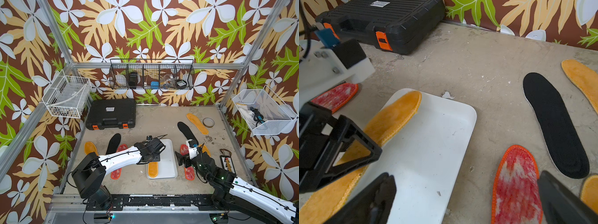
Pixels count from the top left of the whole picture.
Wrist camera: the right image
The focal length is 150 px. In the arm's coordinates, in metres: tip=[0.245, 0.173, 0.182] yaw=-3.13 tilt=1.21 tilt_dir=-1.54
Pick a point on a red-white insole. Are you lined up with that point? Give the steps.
Red-white insole: pixel (516, 192)
Where the gripper would land if lowered straight down: (468, 216)
Offset right in the image ≈ 0.075 m
Offset up in the image ≈ 0.027 m
Image right, in the arm's axes = (cos(yaw), sin(yaw)) = (cos(-3.13), sin(-3.13)) = (-1.000, -0.012)
Image up, in the arm's axes = (-sin(yaw), cos(yaw)) = (0.012, -1.000)
Move = offset right × image right + offset up × image up = 0.075 × (-1.000, -0.012) + 0.027 × (0.012, -1.000) = (-0.075, -0.028) m
Target = tip + move = (0.245, 0.173) + (-0.075, -0.028) = (0.170, 0.145) m
Distance to move = √((-0.075)² + (-0.028)²) = 0.080 m
Lined up (within 0.02 m)? 0.080 ≥ 0.02, so no
